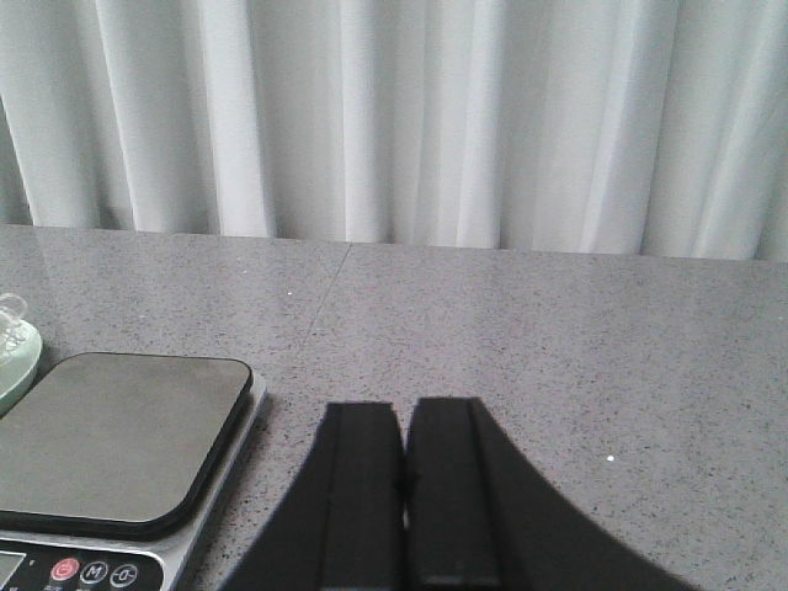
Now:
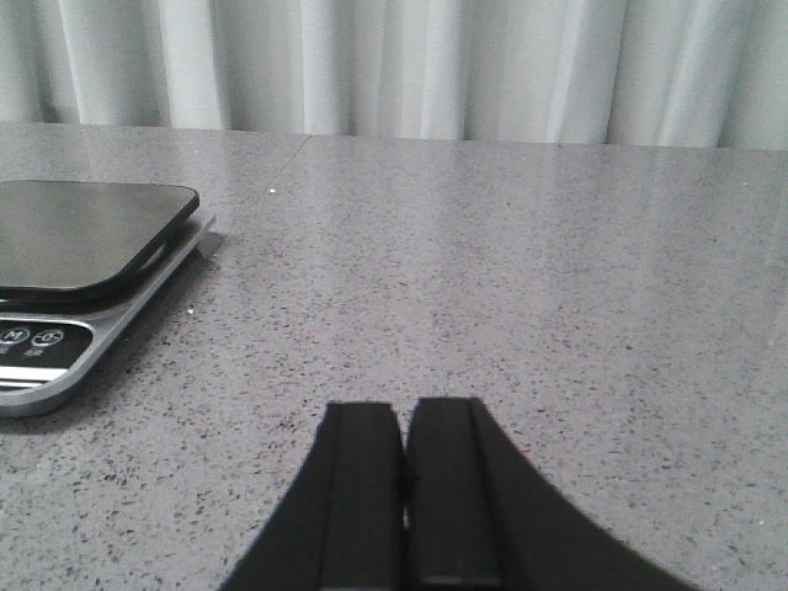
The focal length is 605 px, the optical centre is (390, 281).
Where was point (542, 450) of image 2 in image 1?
out of view
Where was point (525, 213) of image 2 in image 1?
[560, 360]
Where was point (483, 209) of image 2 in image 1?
[519, 355]
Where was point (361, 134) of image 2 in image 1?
[400, 240]
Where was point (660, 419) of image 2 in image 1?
out of view
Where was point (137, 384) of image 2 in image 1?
out of view
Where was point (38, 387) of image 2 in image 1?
out of view
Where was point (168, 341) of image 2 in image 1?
[226, 554]
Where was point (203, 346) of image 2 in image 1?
hidden
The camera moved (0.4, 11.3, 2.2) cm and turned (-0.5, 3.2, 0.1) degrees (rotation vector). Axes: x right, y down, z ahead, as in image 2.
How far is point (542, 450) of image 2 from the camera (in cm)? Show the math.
In image 1: out of view, so can't triangulate
Estimated depth ≈ 23.7 cm
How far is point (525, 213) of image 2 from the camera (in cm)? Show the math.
In image 1: (560, 360)
Lens distortion: small
With the camera's turn undone = (560, 360) rotated by (0.5, -3.2, -0.1) degrees = (524, 353)
Disparity in y = 353 − 213 = 140 px
Pixels from centre = 353 − 281 = 72 px
Depth = (focal length × move down − pixels from centre × move ahead) / disparity = (605 × 11.3 − 72 × 2.2) / 140 = (6836.5 − 158.4) / 140 = 6678.1 / 140 = 47.7 cm
